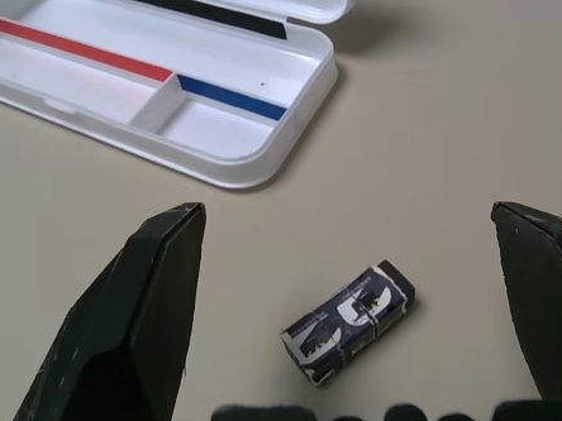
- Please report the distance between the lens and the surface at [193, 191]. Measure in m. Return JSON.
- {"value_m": 0.204}
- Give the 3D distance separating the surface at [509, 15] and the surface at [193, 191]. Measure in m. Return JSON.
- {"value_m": 0.175}
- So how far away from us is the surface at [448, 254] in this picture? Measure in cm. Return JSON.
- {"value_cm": 17.0}
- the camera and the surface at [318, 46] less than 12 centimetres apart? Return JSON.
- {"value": false}
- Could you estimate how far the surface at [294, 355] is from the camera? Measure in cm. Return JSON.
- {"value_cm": 15.2}
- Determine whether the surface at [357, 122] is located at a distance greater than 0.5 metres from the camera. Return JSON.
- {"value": false}
